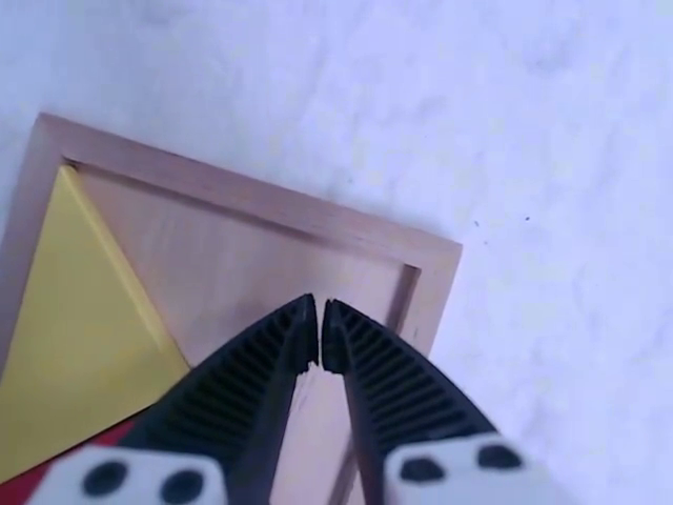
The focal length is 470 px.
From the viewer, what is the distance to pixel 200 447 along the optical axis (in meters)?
0.080

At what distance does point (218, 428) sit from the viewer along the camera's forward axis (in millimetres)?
84

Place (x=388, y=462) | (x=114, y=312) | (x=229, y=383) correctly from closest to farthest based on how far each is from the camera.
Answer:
1. (x=388, y=462)
2. (x=229, y=383)
3. (x=114, y=312)

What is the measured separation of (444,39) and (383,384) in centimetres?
10.1

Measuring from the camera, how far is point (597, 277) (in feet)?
0.476

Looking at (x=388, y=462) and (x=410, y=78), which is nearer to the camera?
(x=388, y=462)

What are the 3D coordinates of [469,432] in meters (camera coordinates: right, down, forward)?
(0.021, 0.031, 0.082)

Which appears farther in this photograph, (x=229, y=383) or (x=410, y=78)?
(x=410, y=78)

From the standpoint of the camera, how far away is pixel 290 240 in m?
0.140

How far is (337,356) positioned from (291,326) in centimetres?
1.3

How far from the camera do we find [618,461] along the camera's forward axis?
14.9 centimetres

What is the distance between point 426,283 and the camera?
0.141 m

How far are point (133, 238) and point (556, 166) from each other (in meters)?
0.127

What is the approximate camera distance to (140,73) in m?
0.136

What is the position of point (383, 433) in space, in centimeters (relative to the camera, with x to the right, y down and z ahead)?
(0.6, 3.1, 8.3)

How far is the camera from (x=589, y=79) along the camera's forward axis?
141 millimetres

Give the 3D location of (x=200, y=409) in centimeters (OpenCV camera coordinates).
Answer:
(-2.7, 2.9, 8.8)

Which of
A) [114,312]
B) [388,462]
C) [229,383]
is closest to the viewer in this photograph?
[388,462]

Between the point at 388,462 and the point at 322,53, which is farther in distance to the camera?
the point at 322,53

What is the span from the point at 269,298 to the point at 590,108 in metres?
0.111

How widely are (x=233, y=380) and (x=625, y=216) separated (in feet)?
0.404

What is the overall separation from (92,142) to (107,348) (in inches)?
2.29

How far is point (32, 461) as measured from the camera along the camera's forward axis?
0.139 m
